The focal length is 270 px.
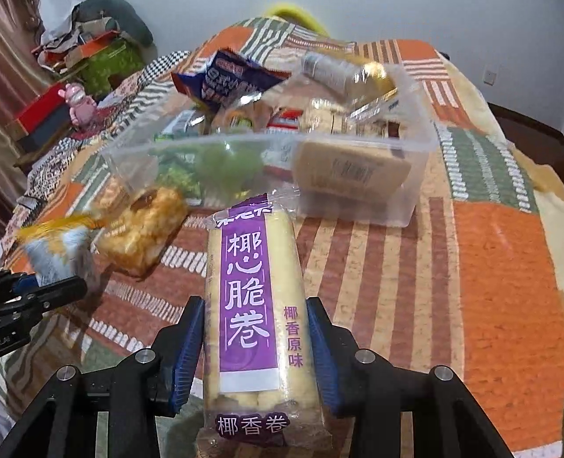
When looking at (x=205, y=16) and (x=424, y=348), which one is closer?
(x=424, y=348)

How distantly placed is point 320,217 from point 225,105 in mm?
136

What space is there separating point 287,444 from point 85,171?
18.83 inches

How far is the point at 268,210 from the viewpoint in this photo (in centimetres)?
13.3

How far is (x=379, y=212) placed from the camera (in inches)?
7.09

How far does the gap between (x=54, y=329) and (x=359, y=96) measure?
12.74 inches

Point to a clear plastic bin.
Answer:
[413,193]

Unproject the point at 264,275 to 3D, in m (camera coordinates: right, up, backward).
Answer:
(-0.007, -0.019, -0.110)

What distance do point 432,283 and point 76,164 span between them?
1.834ft

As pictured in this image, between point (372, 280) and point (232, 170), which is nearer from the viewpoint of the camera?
point (372, 280)

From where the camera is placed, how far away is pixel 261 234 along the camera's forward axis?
123mm

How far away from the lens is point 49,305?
13.0 centimetres

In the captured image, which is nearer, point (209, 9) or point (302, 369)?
point (302, 369)

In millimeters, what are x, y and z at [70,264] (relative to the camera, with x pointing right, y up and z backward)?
(-154, -25, -154)

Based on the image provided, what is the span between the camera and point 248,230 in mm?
127

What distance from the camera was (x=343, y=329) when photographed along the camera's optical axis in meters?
0.093

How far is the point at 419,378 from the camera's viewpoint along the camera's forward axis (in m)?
0.068

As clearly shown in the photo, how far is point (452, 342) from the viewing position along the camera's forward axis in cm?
12.5
